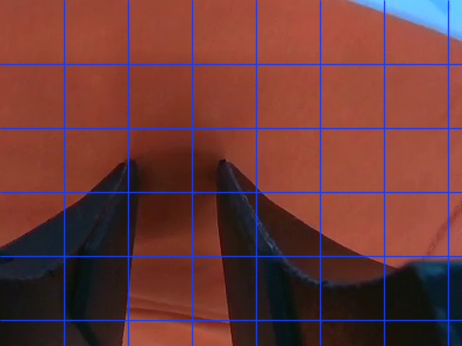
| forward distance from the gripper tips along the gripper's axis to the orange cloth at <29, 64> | 2.5 centimetres. |
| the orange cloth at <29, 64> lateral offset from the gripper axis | Left: 4.6 centimetres. |
